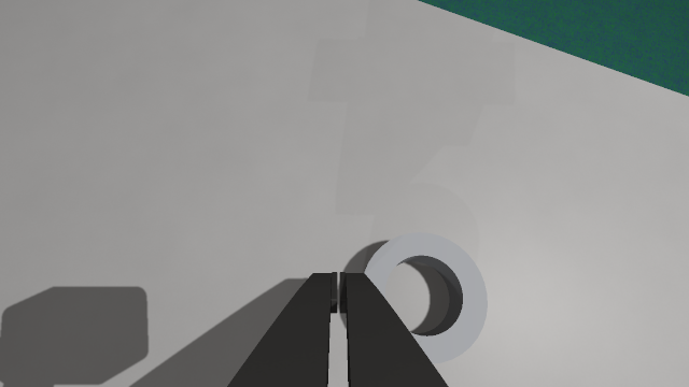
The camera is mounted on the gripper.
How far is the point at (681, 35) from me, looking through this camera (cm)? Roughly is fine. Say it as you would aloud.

One hundred eighteen centimetres.

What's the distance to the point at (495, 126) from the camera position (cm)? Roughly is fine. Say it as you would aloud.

Nineteen centimetres.

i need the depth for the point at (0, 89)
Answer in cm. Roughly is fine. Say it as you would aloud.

Nineteen centimetres.

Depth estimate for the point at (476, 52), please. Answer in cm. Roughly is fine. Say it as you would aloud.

Twenty centimetres.

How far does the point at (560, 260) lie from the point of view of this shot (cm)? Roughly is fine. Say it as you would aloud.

Sixteen centimetres.

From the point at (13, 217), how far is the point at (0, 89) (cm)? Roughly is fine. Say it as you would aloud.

Eight centimetres.

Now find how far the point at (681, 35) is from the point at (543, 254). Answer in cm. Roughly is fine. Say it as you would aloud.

One hundred fifty-nine centimetres.

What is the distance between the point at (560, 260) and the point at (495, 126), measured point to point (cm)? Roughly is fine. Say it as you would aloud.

Eight centimetres.

